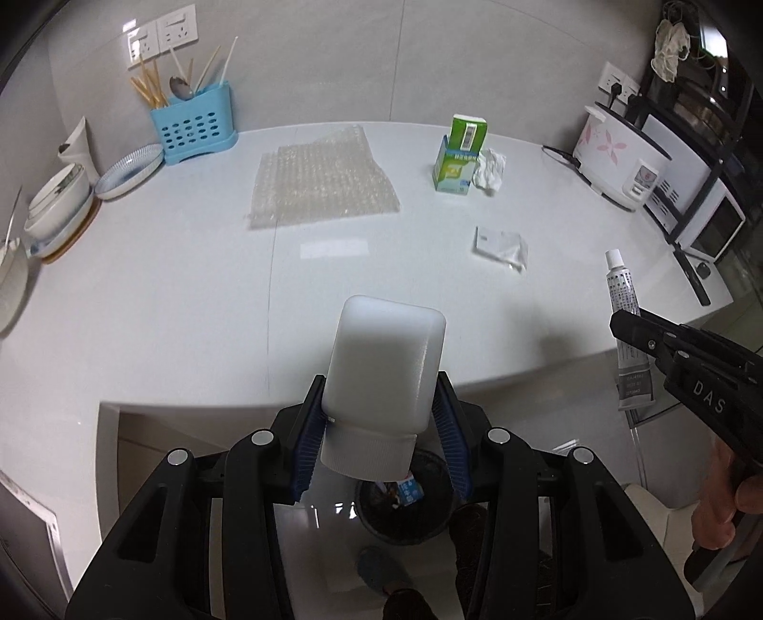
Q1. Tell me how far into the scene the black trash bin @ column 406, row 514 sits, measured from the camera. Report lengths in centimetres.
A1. Around 78.7 cm.

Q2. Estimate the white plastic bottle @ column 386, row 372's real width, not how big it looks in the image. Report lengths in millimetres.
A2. Around 37 mm.

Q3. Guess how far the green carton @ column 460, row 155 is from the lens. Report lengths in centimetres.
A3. Around 33.7 cm.

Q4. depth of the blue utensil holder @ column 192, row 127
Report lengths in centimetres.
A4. Around 37.4 cm.

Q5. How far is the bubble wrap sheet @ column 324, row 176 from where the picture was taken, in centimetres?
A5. Around 39.0 cm.

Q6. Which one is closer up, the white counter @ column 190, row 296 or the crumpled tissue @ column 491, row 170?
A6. The white counter.

